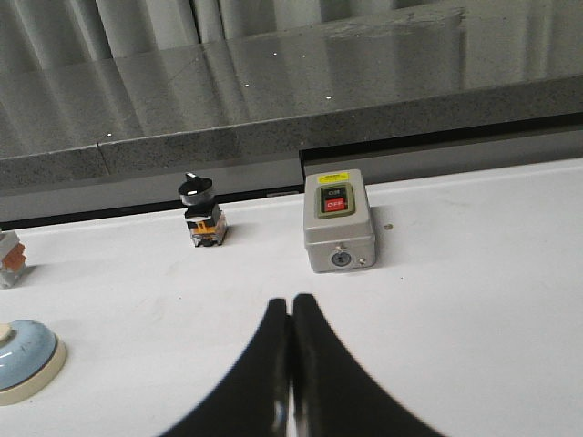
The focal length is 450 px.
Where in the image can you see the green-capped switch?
[10, 258]

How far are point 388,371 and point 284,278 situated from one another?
13.2cm

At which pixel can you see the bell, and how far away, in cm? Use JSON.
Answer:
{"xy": [26, 359], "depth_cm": 32.9}

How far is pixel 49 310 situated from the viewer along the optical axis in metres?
0.42

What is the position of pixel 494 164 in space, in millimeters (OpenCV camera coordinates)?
(229, -49, 504)

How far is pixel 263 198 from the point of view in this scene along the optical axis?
21.43 inches

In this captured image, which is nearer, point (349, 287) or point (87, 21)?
point (349, 287)

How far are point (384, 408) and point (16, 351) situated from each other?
1.132ft

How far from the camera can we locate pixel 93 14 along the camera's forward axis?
40.36 inches

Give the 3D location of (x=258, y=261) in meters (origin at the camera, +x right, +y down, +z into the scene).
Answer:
(-0.029, 0.051, 0.429)

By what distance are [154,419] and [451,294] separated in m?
0.23

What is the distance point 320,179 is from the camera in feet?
1.44

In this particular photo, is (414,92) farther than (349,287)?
Yes

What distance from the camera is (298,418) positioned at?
3.68 inches

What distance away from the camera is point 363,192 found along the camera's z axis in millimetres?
405

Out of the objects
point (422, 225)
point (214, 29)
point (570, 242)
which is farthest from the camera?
point (214, 29)

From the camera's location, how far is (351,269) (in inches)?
15.44

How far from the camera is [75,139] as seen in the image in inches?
21.22

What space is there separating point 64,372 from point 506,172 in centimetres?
46.0
